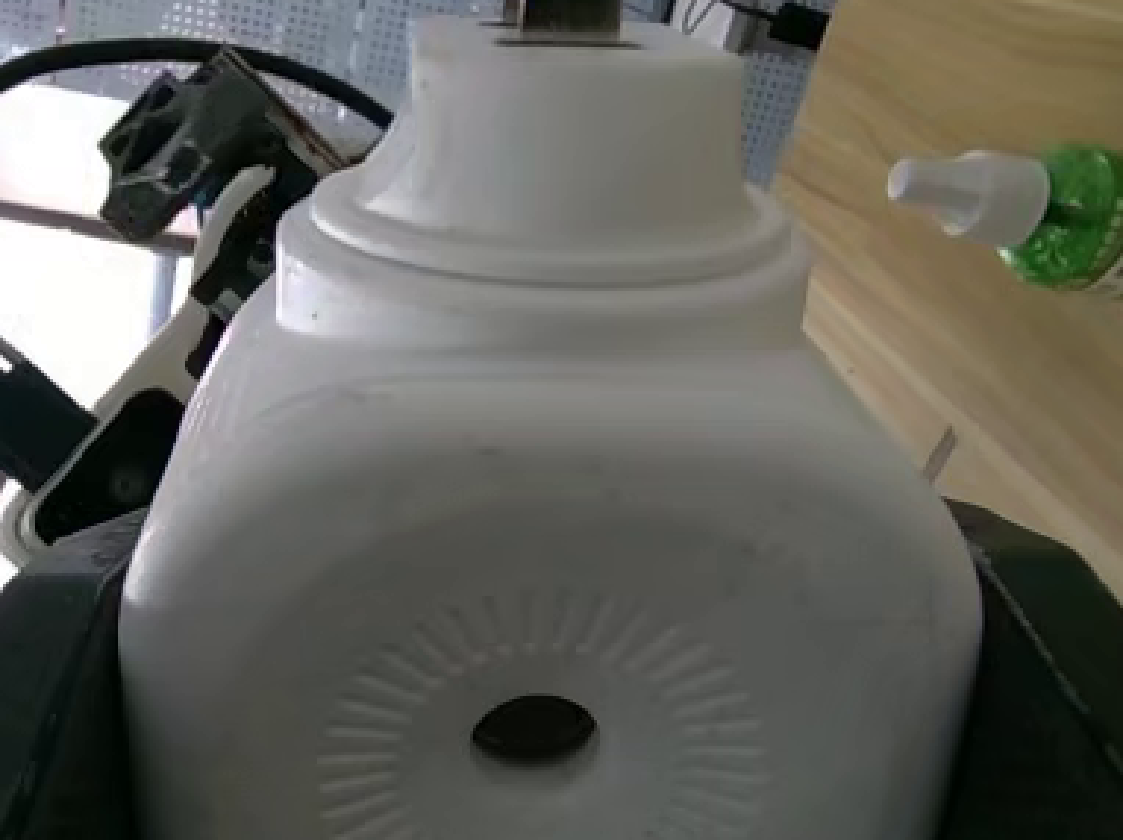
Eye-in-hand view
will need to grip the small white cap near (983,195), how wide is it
The span of the small white cap near (983,195) from edge to edge is 27 mm.
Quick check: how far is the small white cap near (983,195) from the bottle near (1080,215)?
The small white cap near (983,195) and the bottle near (1080,215) sit about 32 mm from each other.
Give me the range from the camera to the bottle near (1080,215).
Along the camera's viewing axis, the bottle near (1080,215) is 361 mm out.
